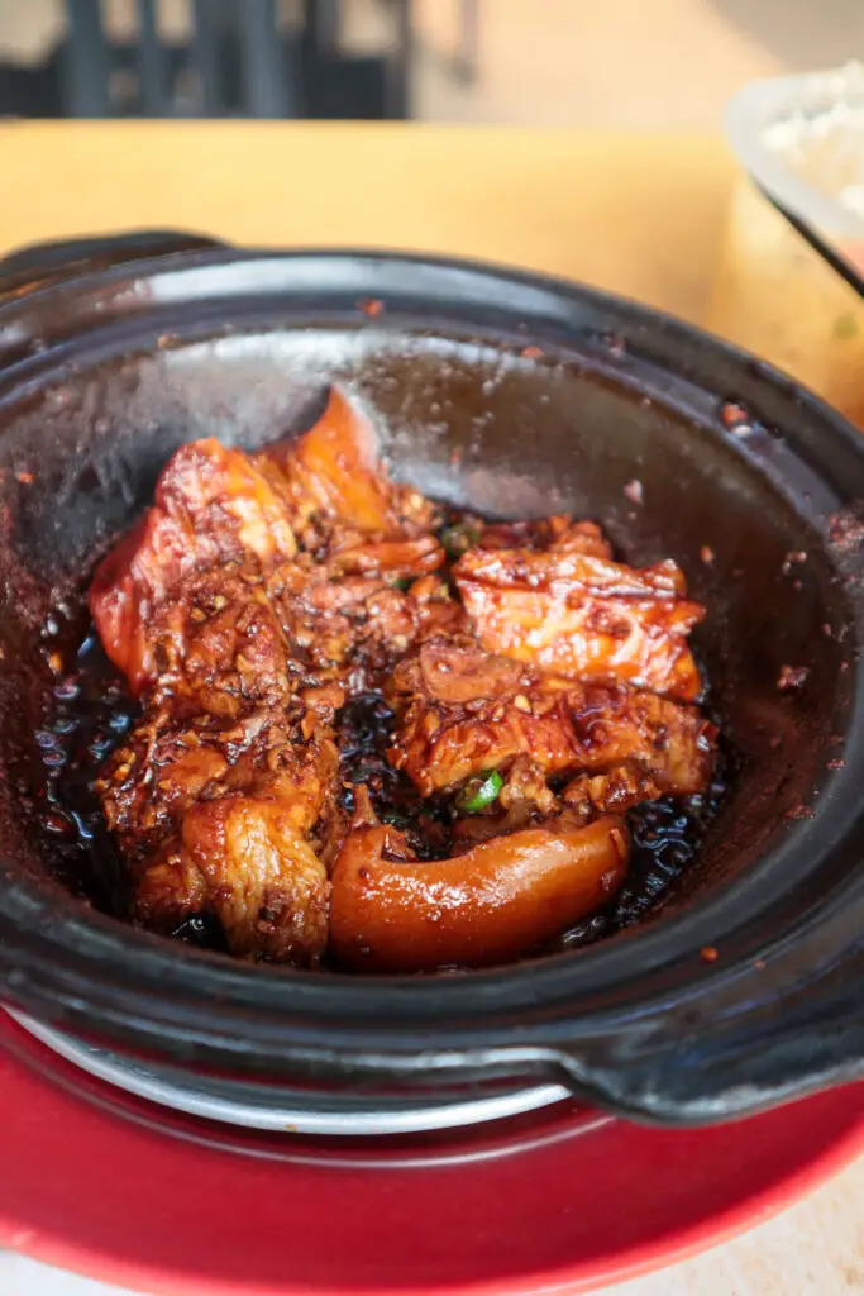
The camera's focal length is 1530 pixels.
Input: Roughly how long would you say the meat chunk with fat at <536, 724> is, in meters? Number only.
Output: 0.065
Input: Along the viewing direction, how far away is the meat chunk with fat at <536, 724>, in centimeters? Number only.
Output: 30.7
